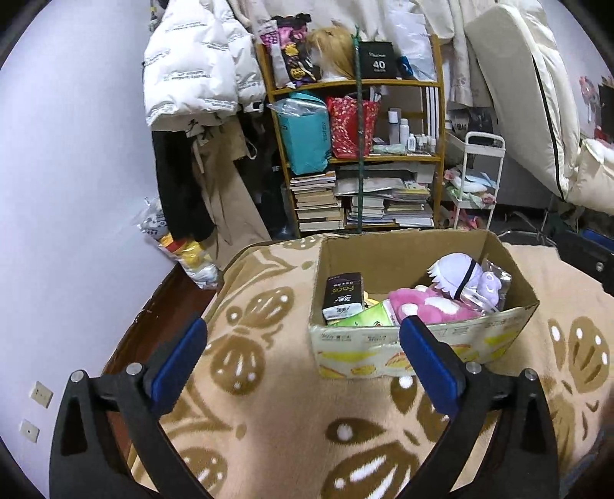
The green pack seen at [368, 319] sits twenty-two centimetres from the camera.
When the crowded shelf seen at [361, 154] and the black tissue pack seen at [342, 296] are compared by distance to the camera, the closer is the black tissue pack.
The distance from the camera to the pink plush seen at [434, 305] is twenty-one centimetres.
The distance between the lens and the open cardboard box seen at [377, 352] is twenty centimetres.
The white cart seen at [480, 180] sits seventy-six centimetres from the camera.
